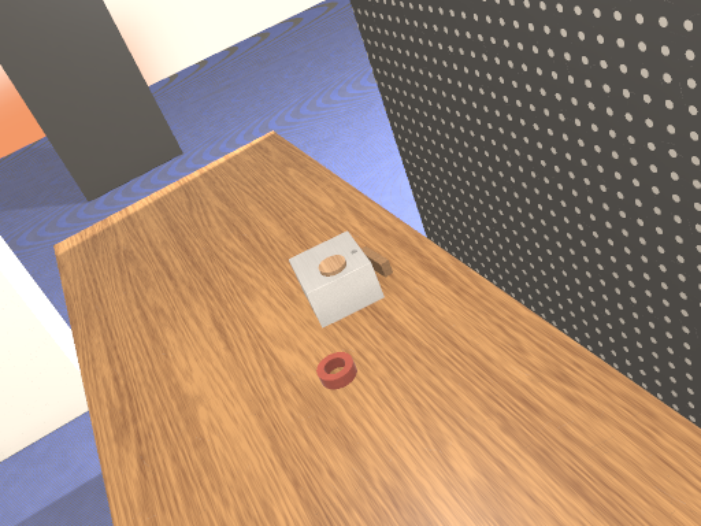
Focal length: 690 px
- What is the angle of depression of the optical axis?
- 33 deg
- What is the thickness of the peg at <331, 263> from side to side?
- 44 mm
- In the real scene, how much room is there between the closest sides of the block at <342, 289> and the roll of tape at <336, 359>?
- 91 mm
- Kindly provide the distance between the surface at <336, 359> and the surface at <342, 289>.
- 122 mm
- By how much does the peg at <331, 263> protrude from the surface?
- 8 mm
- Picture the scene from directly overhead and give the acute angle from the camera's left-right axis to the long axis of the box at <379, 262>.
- 57 deg
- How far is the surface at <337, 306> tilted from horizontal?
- 90 deg
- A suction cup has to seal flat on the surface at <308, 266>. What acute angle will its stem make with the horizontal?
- 90 deg
